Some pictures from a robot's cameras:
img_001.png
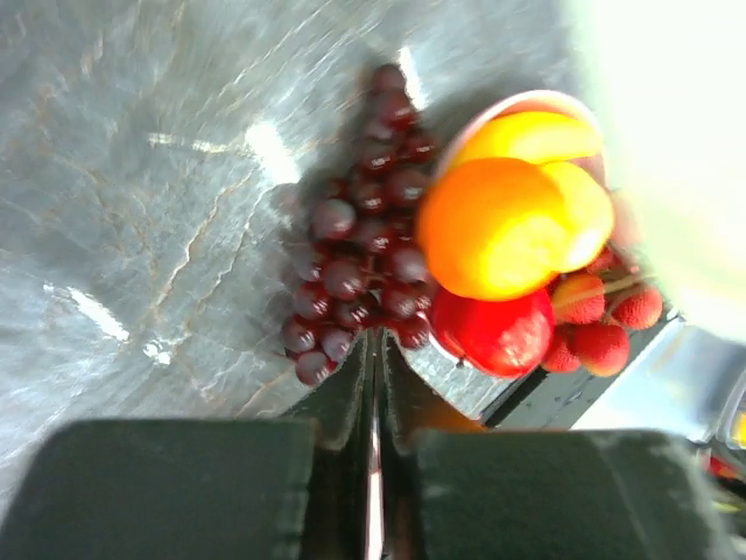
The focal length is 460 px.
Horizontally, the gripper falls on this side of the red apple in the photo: left
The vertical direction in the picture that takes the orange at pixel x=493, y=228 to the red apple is down.
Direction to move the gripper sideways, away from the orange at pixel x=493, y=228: left.
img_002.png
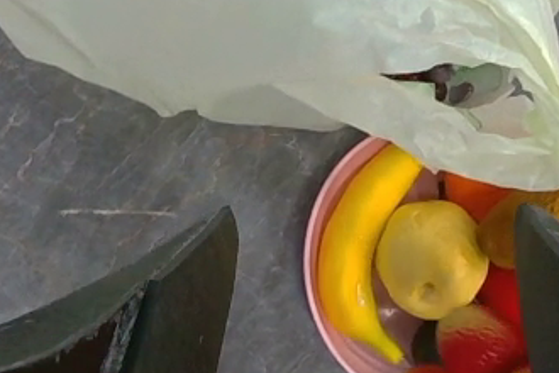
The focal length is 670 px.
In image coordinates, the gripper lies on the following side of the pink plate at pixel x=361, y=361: right.
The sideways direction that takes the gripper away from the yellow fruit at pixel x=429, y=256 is left.
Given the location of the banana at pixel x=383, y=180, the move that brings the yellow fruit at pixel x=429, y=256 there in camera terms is 1.1in left, 1.8in up and 1.4in forward.
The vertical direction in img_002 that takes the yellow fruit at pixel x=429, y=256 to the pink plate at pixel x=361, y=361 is down.
